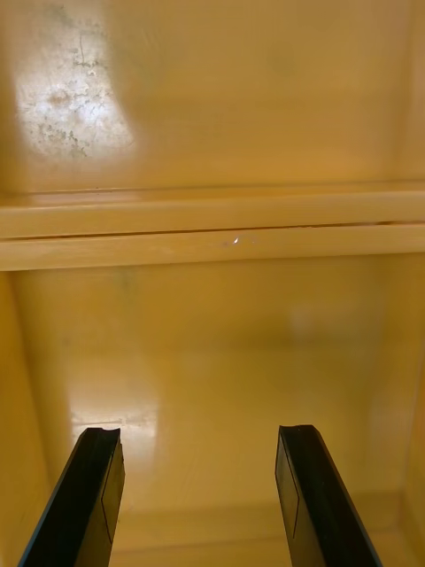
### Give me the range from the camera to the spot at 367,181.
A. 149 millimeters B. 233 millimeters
B

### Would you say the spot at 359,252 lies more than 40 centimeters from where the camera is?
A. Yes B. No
B

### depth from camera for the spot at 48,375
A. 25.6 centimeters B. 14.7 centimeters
A

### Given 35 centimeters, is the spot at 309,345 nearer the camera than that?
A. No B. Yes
B

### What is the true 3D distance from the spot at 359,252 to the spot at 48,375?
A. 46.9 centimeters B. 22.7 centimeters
B

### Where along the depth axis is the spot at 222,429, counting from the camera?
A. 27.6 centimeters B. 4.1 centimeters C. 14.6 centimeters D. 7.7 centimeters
A

